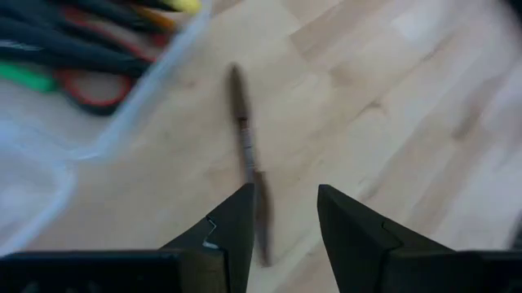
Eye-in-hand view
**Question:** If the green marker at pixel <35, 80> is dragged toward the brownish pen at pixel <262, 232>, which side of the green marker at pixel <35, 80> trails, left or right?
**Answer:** left

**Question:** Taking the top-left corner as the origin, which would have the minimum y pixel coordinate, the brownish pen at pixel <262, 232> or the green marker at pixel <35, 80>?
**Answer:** the green marker

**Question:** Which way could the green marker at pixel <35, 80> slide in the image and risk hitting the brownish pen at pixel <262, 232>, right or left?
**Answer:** right

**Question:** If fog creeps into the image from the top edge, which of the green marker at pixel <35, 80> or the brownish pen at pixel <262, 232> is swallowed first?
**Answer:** the green marker

